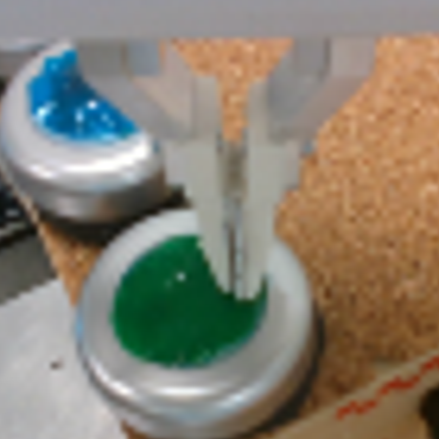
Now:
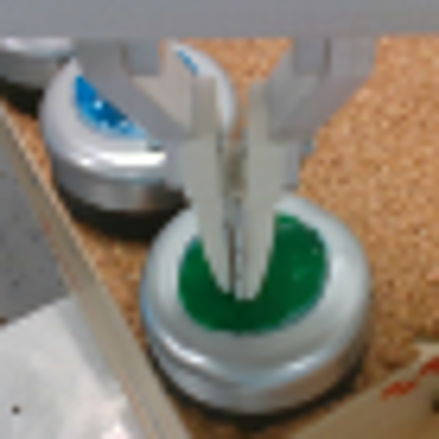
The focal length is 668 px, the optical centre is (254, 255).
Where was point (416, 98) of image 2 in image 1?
[408, 89]
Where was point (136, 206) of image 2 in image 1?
[93, 213]
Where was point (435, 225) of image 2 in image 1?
[409, 235]
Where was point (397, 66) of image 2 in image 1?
[392, 50]
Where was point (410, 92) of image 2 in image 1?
[402, 80]
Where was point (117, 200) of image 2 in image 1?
[71, 209]
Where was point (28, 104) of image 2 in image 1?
hidden
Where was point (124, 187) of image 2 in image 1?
[74, 198]
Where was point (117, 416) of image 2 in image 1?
hidden
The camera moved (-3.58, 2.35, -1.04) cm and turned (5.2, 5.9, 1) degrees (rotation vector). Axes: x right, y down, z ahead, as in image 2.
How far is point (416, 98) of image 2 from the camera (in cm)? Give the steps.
Same point in image 1: (408, 89)
Lens distortion: small
With the camera's turn undone = (408, 89) rotated by (-5.2, -5.9, -1) degrees = (333, 153)
Parallax in x = 333 - 416 = -83 px
Pixels from centre = 333 - 254 = 79 px
Depth = (focal length · move right - pixels from centre · move ahead) / parallax = (668 · (-3.58) - 79 · (-1.04)) / (-83) = (-2391.44 - (-82.16)) / (-83) = -2309.28 / (-83) = 27.8 cm
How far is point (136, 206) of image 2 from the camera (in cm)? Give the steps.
Same point in image 1: (93, 213)
Lens distortion: small
With the camera's turn undone = (93, 213) rotated by (-5.2, -5.9, -1) degrees = (18, 277)
Parallax in x = 18 - 136 = -118 px
Pixels from centre = 18 - 254 = -236 px
Depth = (focal length · move right - pixels from centre · move ahead) / parallax = (668 · (-3.58) - (-236) · (-1.04)) / (-118) = (-2391.44 - 245.44) / (-118) = -2636.88 / (-118) = 22.3 cm
